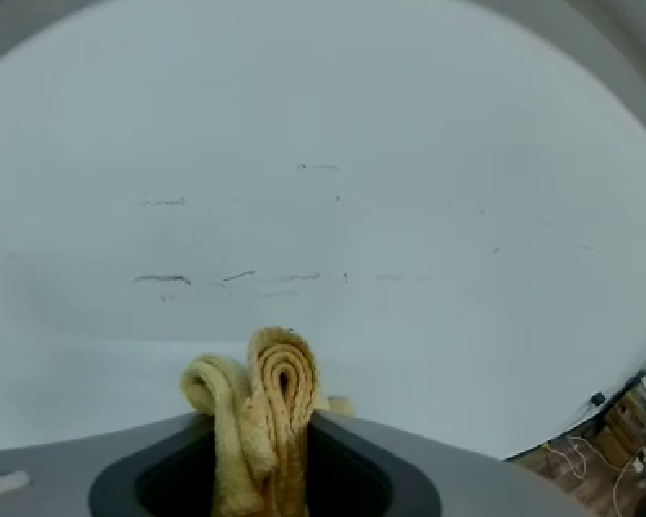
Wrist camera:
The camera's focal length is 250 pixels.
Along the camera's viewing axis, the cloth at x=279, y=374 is 9.3 centimetres out.
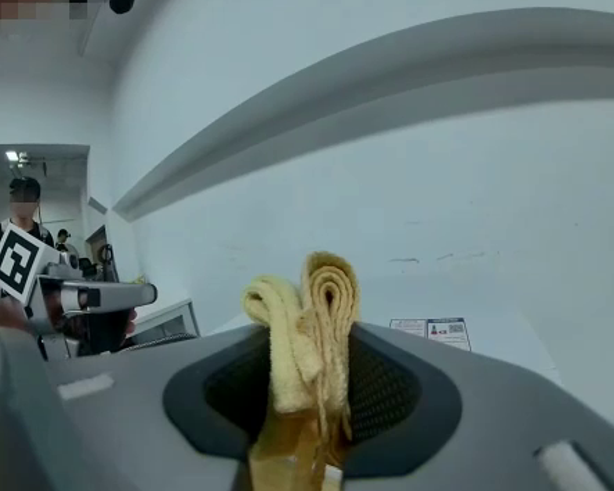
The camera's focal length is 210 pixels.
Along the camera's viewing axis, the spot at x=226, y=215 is 87.2 centimetres out.
